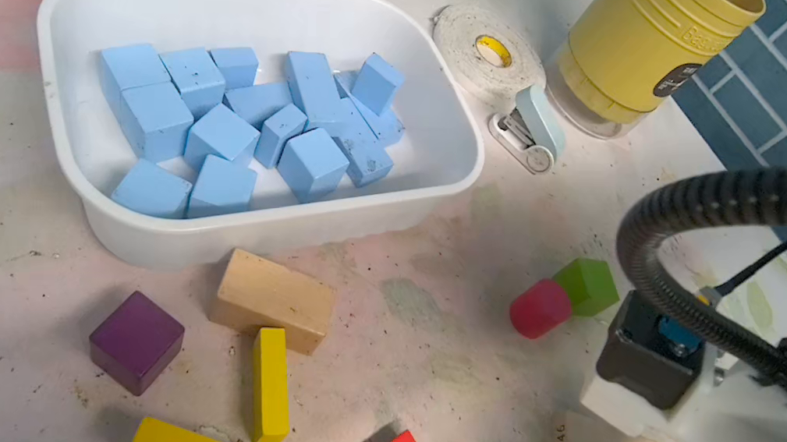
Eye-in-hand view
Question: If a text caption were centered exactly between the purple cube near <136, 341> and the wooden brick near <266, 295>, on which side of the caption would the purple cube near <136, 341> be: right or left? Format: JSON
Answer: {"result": "left"}

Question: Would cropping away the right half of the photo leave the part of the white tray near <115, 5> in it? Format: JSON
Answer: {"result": "yes"}

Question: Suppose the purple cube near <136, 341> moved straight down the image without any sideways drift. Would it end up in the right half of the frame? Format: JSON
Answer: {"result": "no"}

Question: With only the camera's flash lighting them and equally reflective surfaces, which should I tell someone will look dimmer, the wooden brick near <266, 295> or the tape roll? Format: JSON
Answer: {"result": "the tape roll"}

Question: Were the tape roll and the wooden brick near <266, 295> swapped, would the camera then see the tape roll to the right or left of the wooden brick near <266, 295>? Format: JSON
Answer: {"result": "left"}

